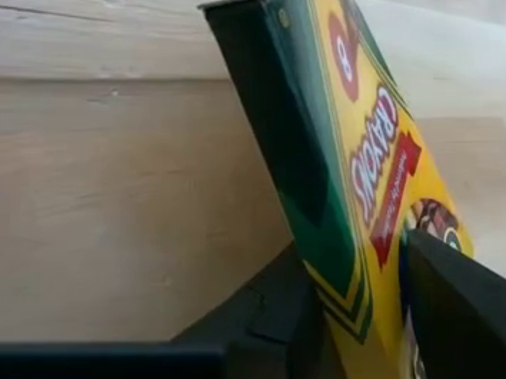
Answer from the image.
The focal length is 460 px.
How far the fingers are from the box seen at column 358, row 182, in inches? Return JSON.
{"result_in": 1.1}
